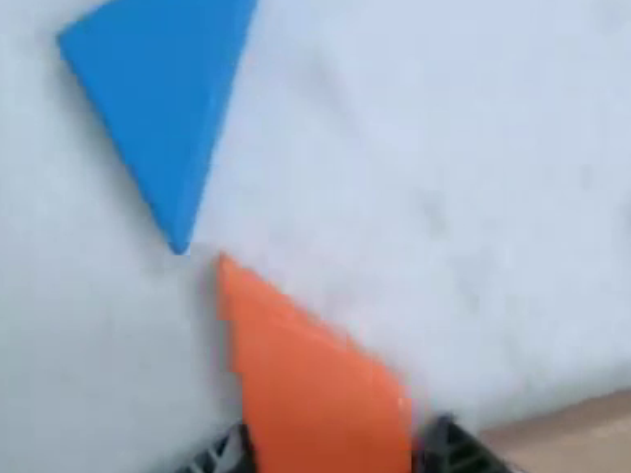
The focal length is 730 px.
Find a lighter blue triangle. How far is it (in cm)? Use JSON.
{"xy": [173, 69], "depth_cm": 9.3}
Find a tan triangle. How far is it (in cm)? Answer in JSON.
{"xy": [626, 457], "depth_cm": 11.0}
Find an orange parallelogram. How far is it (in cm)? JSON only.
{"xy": [319, 402], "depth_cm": 10.7}
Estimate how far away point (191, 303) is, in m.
0.11
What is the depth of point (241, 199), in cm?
10.6
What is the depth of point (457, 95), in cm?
10.3
